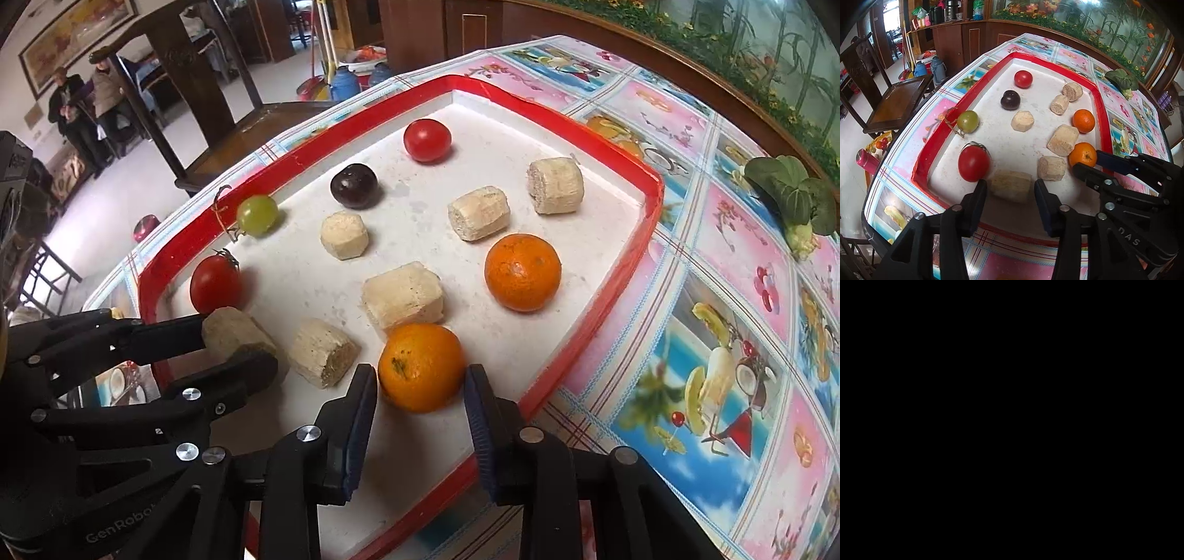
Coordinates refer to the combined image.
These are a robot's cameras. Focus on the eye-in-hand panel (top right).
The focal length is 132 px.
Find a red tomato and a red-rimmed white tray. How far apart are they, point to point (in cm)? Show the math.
Red tomato: pixel (974, 162), depth: about 11.0 cm
Red-rimmed white tray: pixel (1101, 107), depth: about 18.6 cm
Difference across the image: about 21.1 cm
Depth difference = 18.6 - 11.0 = 7.6 cm
Straight-line distance = sqrt(difference across the image^2 + depth difference^2) = sqrt(21.1^2 + 7.6^2) = 22.4 cm
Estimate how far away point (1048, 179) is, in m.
0.13
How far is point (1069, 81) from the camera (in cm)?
23.8
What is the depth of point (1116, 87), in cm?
32.1
